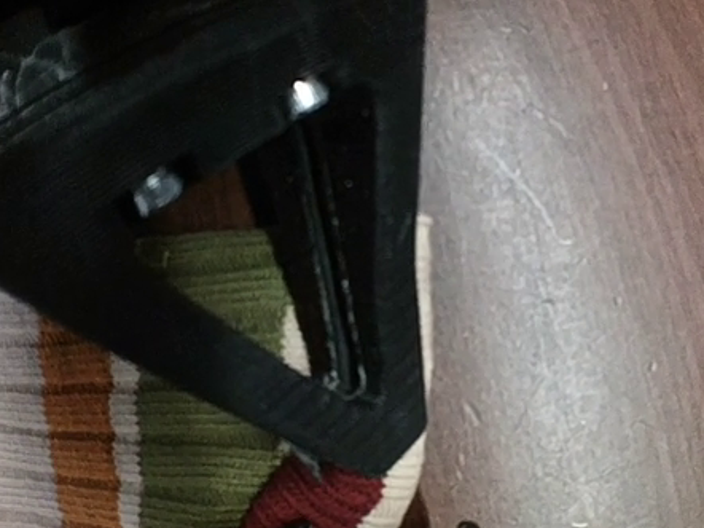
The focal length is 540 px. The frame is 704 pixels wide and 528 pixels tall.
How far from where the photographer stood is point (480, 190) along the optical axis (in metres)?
0.115

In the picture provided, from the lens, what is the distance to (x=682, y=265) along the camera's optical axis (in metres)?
0.113

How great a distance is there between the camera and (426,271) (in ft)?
0.364

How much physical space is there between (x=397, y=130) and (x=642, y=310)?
3.06 inches

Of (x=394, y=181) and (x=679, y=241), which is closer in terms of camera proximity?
(x=394, y=181)

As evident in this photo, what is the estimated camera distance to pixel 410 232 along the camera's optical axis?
0.081m

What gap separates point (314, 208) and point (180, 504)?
6.6 cm

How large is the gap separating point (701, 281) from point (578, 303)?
0.116 feet

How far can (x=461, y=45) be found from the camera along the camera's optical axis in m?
0.120

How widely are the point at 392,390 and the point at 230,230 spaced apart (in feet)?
0.166

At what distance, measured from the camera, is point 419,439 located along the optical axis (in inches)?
4.00

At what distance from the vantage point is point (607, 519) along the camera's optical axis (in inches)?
4.14

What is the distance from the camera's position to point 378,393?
8.7cm

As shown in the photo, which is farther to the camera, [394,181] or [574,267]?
[574,267]

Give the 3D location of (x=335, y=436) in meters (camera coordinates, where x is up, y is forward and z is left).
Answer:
(-0.027, 0.081, 0.003)

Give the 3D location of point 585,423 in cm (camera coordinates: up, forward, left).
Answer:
(-3.6, 10.8, -5.2)

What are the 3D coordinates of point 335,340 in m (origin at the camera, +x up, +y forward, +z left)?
(-0.013, 0.093, 0.003)

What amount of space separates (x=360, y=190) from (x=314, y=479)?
54 millimetres

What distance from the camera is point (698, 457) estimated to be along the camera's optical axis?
10.6 cm

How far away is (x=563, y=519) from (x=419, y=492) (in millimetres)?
34
